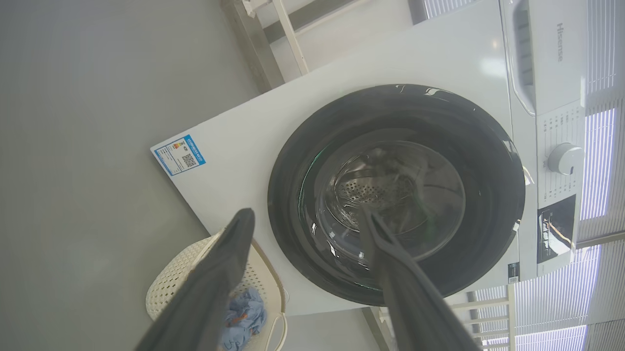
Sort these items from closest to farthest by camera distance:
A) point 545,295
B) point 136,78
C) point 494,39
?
point 494,39
point 136,78
point 545,295

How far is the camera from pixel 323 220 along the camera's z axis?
0.56m

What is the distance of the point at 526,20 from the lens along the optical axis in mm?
340

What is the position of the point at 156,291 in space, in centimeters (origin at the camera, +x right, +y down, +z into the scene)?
(-29.1, 19.3, 44.1)

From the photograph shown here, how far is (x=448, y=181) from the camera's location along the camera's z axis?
1.544 ft

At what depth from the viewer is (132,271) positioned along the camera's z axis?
44.8 centimetres

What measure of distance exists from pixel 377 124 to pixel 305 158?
0.14 m

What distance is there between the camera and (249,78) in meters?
1.18

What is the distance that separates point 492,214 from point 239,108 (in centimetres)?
52.0

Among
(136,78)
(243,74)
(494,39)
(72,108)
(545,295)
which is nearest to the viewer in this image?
(494,39)

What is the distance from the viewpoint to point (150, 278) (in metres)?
0.48

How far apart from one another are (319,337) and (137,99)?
1.13m

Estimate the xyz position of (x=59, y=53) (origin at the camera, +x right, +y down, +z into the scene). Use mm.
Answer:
(-479, -256, 423)

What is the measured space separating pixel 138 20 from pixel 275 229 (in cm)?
68.4

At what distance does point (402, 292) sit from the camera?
0.226ft

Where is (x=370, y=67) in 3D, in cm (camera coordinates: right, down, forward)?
(9.5, -19.9, 39.1)

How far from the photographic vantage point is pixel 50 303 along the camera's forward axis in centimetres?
32.6

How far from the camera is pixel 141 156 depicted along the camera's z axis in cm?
53.5

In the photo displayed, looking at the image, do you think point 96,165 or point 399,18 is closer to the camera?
point 96,165

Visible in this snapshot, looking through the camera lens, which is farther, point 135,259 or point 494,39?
point 135,259

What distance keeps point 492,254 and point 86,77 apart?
2.928ft

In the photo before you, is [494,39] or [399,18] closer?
[494,39]

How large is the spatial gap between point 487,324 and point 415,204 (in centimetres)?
202.1
